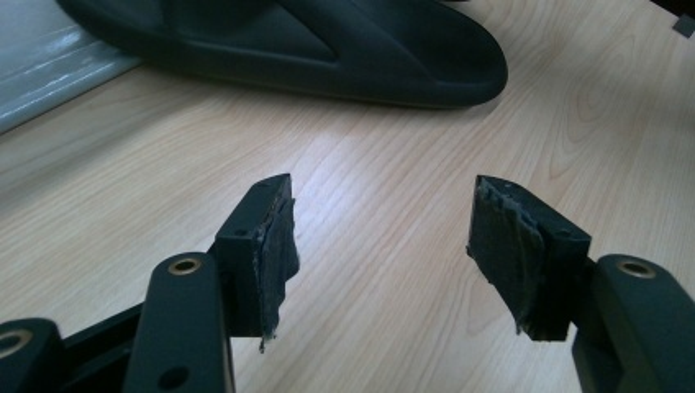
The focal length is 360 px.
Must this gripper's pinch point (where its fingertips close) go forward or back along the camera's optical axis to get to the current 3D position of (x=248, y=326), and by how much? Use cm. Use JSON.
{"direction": "back", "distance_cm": 3.5}

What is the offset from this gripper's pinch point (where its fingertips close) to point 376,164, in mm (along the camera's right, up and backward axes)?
(7, 21, -99)

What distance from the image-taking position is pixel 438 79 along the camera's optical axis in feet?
0.72

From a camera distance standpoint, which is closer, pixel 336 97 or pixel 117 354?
pixel 117 354

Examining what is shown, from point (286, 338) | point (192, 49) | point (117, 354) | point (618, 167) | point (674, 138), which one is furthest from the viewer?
point (674, 138)

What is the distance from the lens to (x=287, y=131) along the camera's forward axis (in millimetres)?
209

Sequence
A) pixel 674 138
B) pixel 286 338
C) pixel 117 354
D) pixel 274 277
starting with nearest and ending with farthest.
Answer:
pixel 117 354
pixel 274 277
pixel 286 338
pixel 674 138

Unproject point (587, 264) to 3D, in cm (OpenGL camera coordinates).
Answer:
(4.8, -1.4, -7.1)

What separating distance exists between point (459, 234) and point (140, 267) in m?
0.16

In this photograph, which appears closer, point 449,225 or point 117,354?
point 117,354

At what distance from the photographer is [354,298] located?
0.17m

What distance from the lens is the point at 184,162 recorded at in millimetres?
185

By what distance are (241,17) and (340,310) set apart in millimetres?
170

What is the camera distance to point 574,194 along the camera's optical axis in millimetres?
235

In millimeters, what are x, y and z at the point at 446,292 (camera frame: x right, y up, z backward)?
(50, -49, -181)

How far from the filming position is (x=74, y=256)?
15.2 centimetres

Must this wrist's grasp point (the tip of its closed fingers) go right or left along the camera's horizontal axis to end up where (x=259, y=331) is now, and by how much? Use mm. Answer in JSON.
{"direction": "left", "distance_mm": 29}

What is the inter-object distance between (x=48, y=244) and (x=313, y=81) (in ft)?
0.50

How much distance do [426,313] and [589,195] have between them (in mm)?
150

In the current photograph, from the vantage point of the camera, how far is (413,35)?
0.23m

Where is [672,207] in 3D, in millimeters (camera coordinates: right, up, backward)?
(230, -7, -250)

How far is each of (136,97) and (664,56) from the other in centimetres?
47.2

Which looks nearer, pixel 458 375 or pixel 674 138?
pixel 458 375

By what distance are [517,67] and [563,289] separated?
26.8 centimetres

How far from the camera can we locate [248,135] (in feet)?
0.66

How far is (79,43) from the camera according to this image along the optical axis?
200mm

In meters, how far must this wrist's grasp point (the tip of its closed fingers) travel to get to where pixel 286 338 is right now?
0.08
